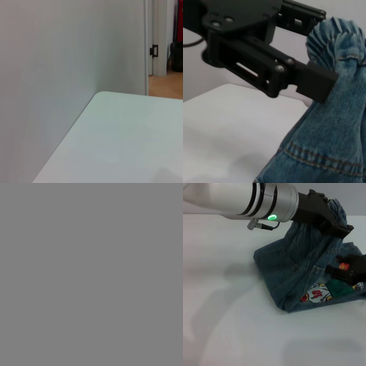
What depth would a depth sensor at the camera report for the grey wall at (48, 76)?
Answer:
approximately 505 mm
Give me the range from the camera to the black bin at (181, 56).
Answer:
approximately 2560 mm
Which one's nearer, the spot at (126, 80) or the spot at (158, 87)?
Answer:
the spot at (126, 80)
